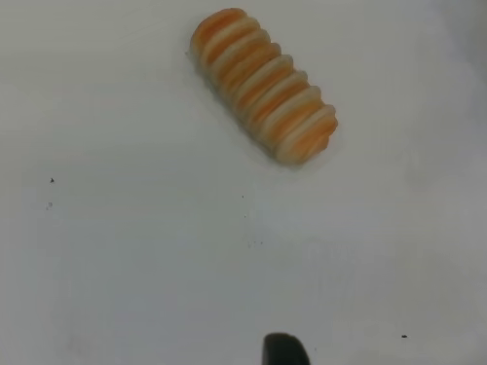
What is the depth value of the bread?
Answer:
47.2 centimetres.
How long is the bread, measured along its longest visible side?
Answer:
14.6 centimetres.
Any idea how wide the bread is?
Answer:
6.2 centimetres.
